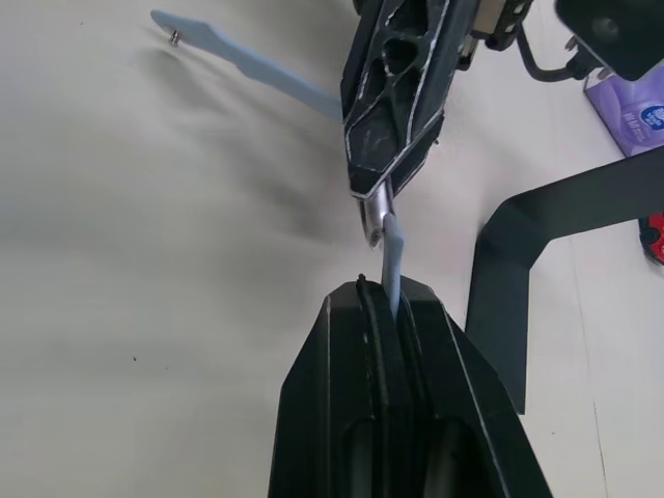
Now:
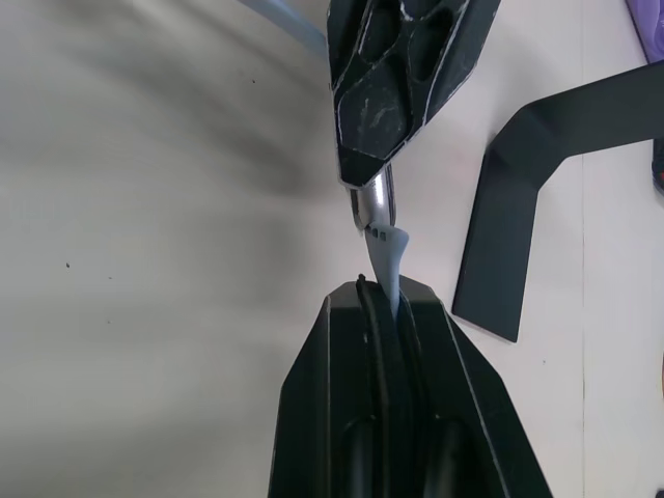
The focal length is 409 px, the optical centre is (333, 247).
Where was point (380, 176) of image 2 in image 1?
moved
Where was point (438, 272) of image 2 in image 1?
hidden
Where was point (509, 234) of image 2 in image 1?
[506, 312]
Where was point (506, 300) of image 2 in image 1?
[510, 374]
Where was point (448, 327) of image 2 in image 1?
on the gripper
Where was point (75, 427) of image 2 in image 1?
out of view
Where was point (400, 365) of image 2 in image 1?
on the gripper
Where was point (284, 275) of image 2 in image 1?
hidden
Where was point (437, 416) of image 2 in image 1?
on the gripper
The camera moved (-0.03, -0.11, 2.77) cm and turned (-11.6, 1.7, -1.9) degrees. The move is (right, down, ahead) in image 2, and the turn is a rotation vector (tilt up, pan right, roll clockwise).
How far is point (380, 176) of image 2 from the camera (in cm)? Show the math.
Match in image 1: it moved, so can't triangulate
Depth ≈ 8.4 cm
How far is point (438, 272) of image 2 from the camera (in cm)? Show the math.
Match in image 1: hidden, so can't triangulate
Depth ≈ 18.9 cm
